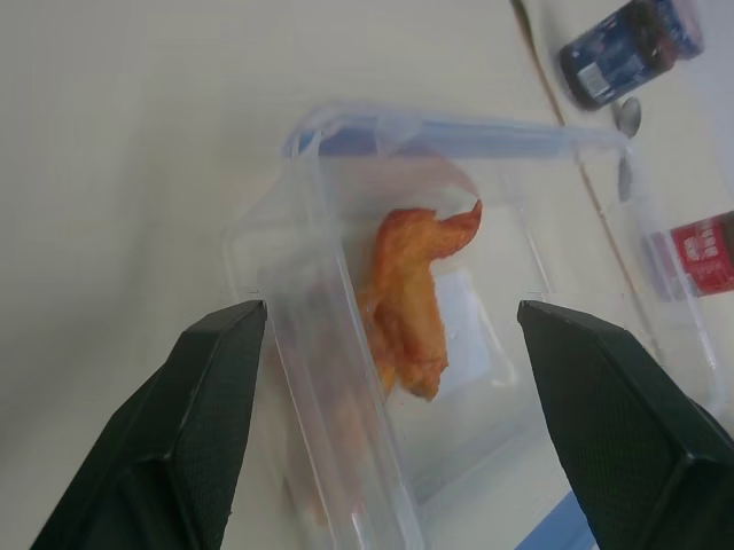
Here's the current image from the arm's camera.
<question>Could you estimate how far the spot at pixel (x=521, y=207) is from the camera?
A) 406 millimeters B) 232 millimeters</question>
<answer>B</answer>
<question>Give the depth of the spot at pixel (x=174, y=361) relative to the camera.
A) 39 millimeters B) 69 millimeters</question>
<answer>B</answer>
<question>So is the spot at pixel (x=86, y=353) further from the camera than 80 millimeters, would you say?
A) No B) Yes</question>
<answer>B</answer>
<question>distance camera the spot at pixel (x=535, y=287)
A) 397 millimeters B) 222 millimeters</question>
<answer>B</answer>
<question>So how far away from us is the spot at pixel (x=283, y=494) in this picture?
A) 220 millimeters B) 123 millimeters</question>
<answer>B</answer>
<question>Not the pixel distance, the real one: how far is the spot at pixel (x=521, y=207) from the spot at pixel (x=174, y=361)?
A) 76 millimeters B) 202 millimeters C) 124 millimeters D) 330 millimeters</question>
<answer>B</answer>
